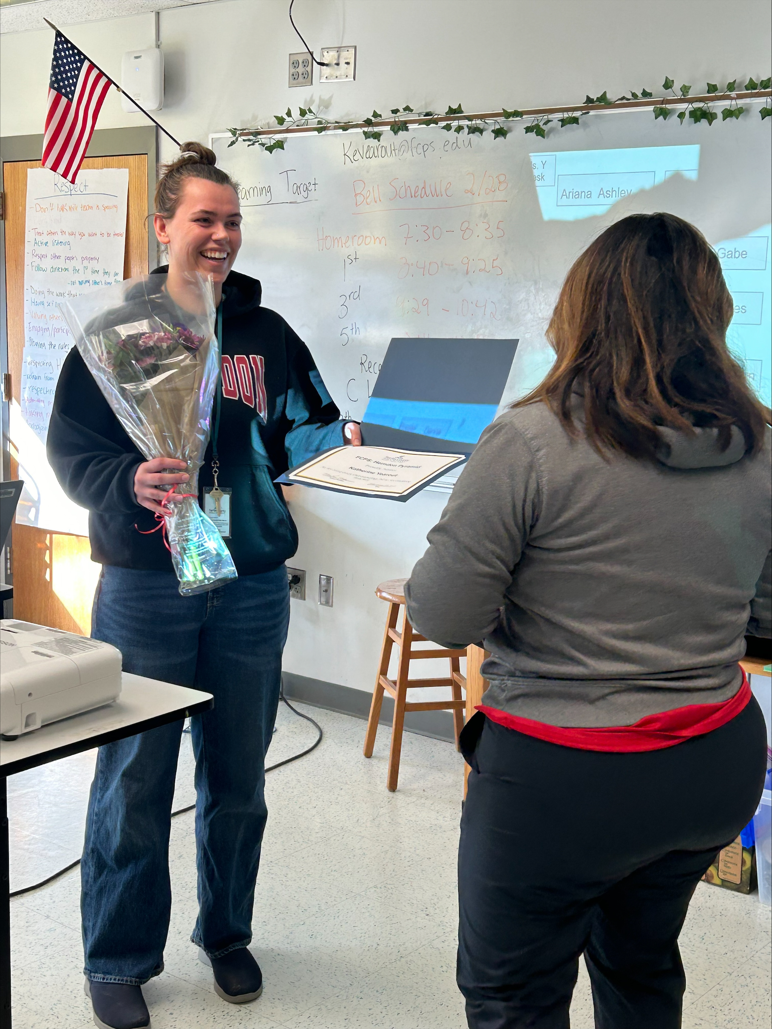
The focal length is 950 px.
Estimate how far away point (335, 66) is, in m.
3.600
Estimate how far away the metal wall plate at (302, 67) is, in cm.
368.6
